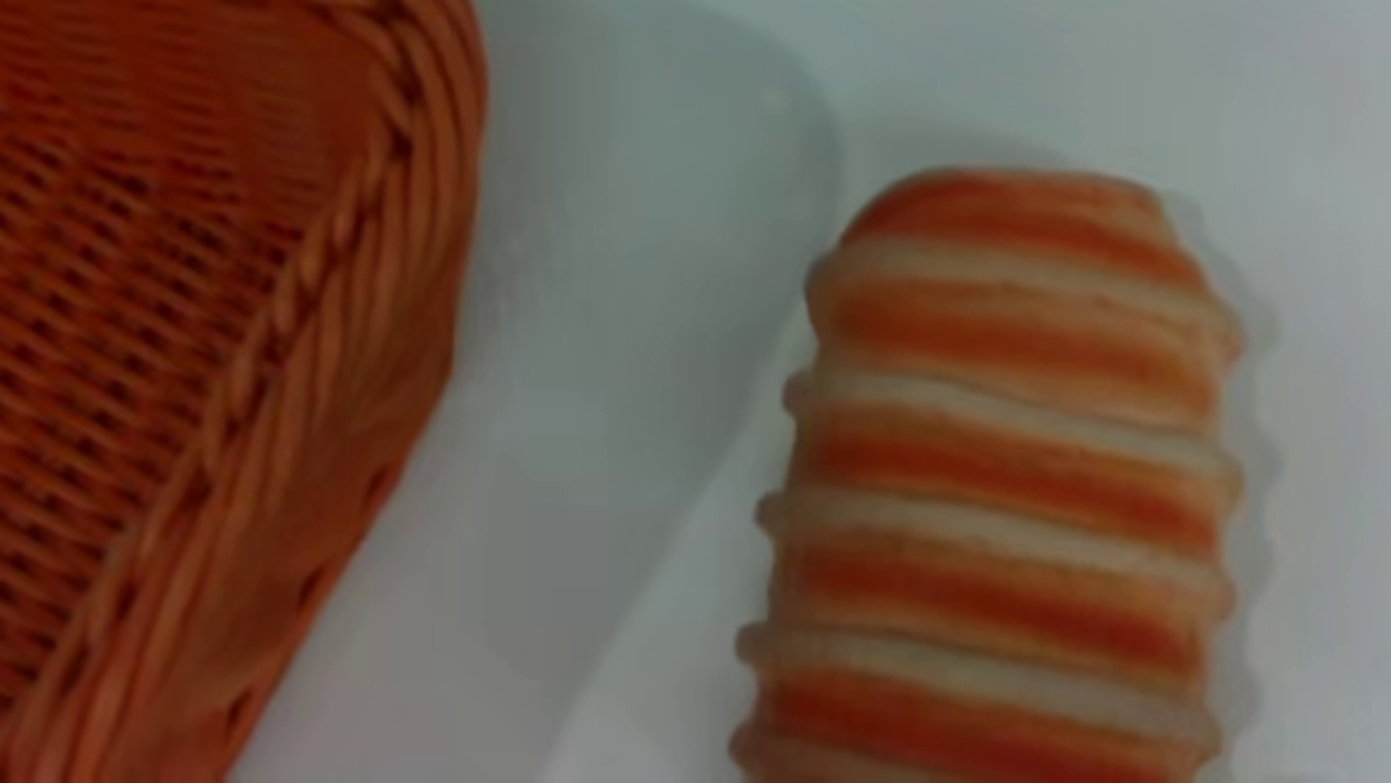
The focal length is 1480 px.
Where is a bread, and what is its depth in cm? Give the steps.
Pixel: (999, 597)
Opposite edges: (790, 470), (1234, 497)
Span in pixels = sqrt((1234 - 790)^2 + (497 - 470)^2) = 445 px
Actual span: about 6.2 cm
Depth = focal length * actual span / span in pixels = 1480 * 6.2 / 445 = 20.6 cm
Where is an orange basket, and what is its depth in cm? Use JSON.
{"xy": [155, 89], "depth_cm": 27.0}
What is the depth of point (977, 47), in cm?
27.2
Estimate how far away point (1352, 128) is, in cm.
25.2
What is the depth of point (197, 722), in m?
0.215
